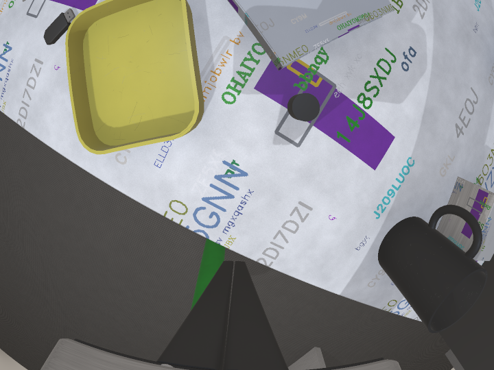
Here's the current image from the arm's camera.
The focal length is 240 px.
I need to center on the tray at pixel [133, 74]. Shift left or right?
Left.

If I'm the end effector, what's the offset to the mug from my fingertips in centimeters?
Right: 17.7 cm, down: 3.4 cm, forward: 1.6 cm.

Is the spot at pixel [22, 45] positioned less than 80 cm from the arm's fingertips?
Yes.

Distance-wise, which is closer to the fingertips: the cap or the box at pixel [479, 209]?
The cap.

